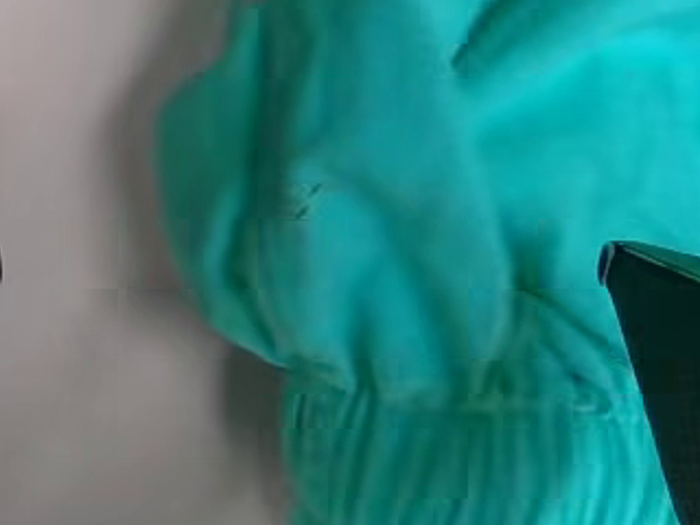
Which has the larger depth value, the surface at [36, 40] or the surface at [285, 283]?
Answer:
The surface at [36, 40]
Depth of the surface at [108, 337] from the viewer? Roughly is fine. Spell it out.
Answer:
Five inches
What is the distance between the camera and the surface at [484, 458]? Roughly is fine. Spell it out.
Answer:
Four inches
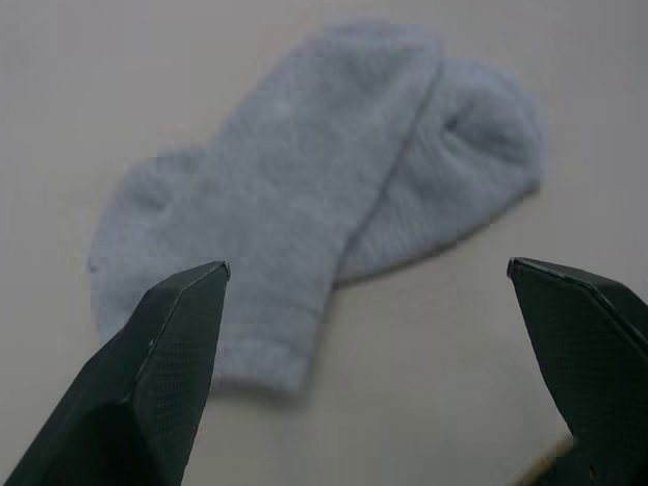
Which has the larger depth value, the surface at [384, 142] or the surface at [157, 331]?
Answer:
The surface at [384, 142]
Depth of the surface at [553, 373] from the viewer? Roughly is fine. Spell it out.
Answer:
Three inches
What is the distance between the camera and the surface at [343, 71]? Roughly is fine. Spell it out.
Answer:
Seven inches
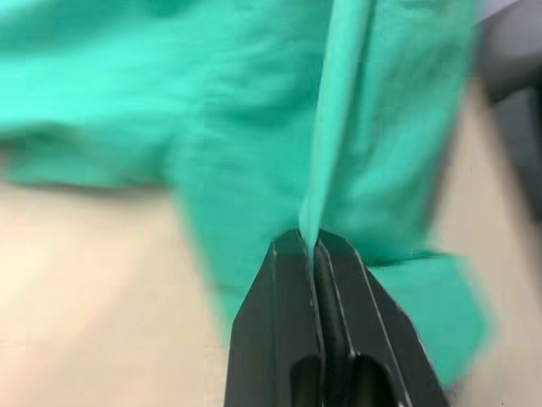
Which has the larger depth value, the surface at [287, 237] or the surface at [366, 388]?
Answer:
The surface at [287, 237]
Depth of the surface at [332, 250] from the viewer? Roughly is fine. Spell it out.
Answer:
Three inches
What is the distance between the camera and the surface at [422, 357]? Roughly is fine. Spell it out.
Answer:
Two inches
